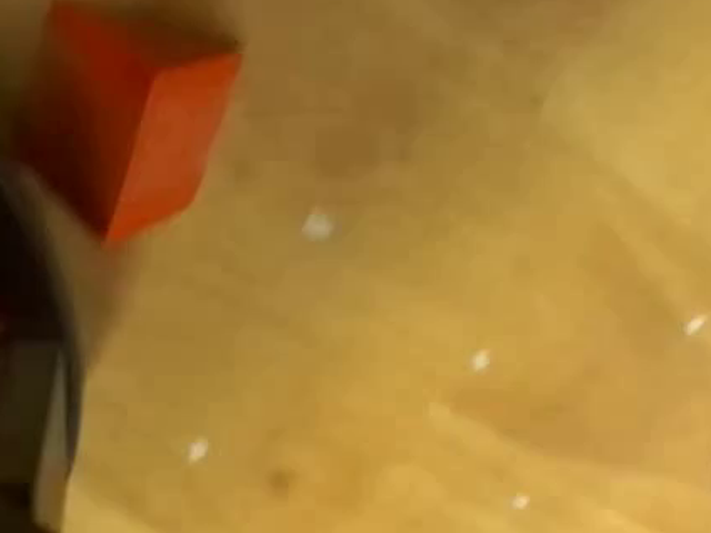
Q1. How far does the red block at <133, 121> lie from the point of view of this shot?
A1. Maybe 25.1 cm.

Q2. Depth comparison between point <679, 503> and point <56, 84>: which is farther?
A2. Probably point <679, 503>.

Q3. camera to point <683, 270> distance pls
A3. The camera is 34.1 cm from point <683, 270>.

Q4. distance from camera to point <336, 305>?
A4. About 32.6 cm.

